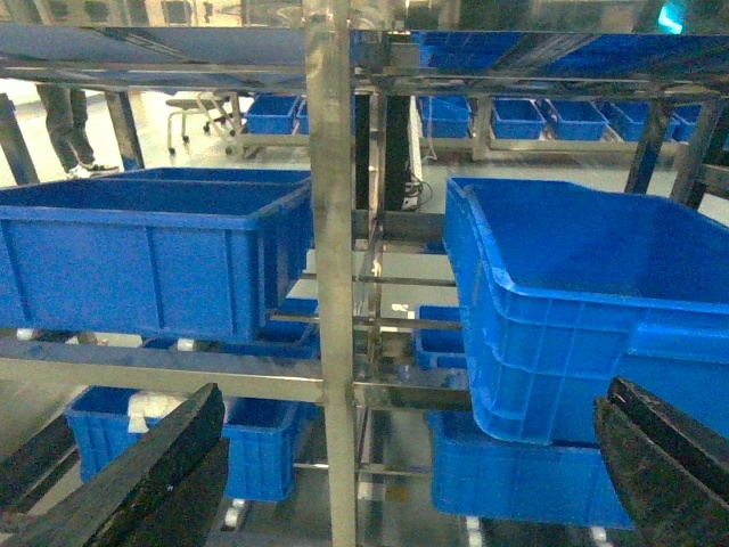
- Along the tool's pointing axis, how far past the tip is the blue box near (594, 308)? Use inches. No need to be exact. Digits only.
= 9
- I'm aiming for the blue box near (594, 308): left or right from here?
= right
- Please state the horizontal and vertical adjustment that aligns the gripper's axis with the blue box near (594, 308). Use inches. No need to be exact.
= right 7 and down 5
